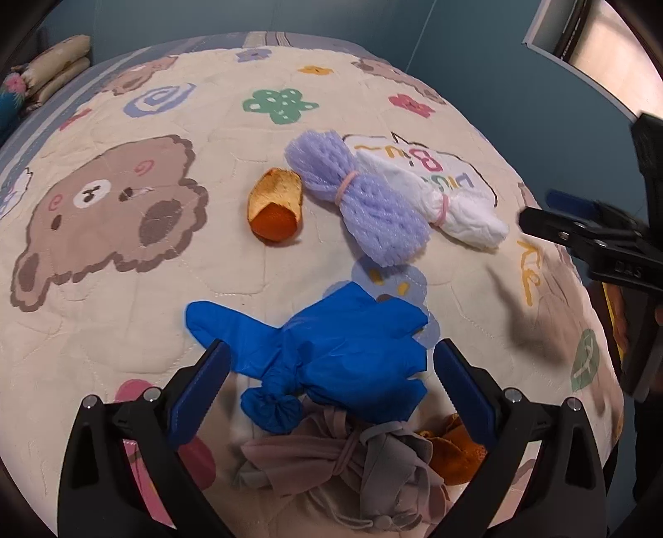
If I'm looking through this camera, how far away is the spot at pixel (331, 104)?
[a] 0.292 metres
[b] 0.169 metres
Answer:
a
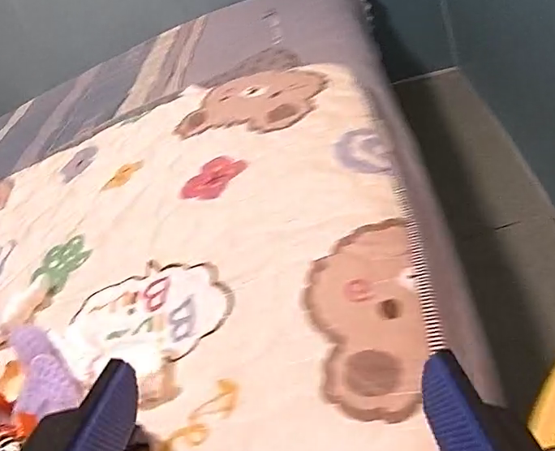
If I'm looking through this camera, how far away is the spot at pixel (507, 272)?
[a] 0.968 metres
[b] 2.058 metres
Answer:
a
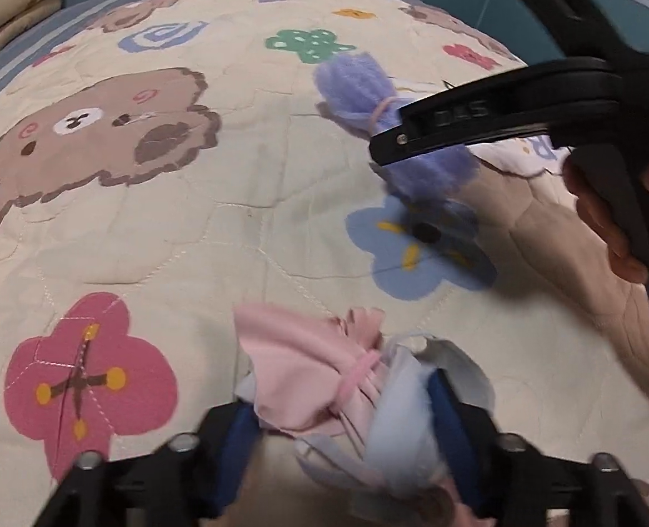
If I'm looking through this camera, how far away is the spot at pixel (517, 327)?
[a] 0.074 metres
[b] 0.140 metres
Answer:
b
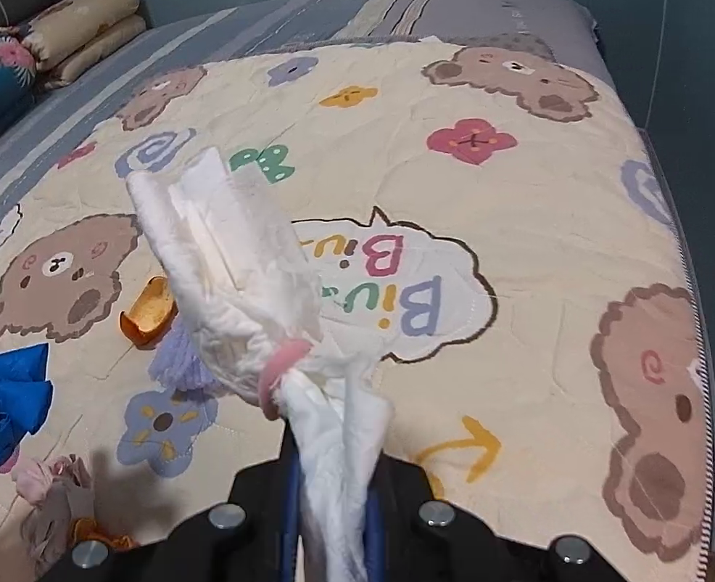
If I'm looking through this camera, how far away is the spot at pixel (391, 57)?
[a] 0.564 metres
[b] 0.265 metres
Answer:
a
